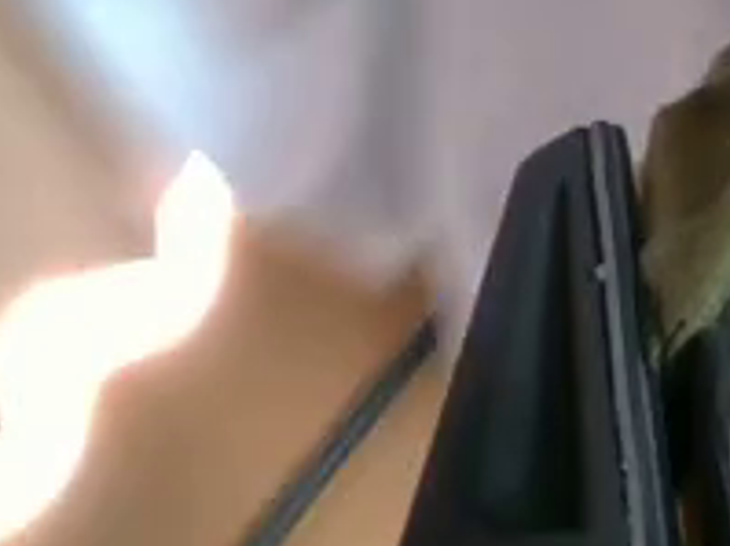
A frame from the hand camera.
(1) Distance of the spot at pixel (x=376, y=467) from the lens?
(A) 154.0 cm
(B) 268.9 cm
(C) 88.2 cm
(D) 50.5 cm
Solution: C
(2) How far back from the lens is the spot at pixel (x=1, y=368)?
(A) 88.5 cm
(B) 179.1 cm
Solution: A
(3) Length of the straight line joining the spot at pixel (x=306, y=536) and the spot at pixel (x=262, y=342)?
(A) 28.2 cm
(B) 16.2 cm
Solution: B
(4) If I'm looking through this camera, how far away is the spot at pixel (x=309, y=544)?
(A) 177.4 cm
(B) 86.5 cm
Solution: B
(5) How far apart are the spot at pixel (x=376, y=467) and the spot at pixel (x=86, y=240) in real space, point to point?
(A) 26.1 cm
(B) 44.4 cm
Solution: A
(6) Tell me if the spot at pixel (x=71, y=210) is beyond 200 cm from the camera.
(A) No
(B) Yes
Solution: A
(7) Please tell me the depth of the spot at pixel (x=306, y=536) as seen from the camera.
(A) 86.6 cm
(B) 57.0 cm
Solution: A
